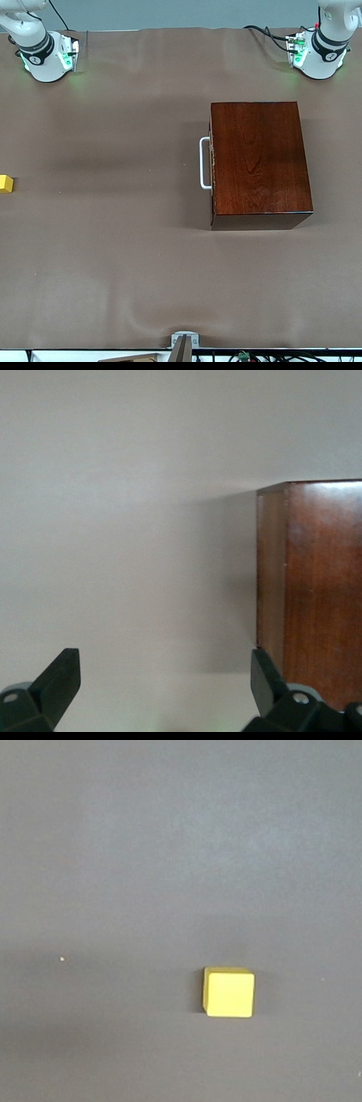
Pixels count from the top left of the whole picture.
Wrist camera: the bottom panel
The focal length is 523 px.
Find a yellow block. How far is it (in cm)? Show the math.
Location: (229, 992)
Opposite edges: (202, 992), (253, 992)
Size in the image = 253 - 202 = 51 px
True size ≈ 5.6 cm
Depth = focal length * true size / size in the image = 523 * 5.6 / 51 = 57.4 cm
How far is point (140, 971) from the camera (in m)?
0.625
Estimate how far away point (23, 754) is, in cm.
58.2
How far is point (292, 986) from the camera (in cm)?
62.0
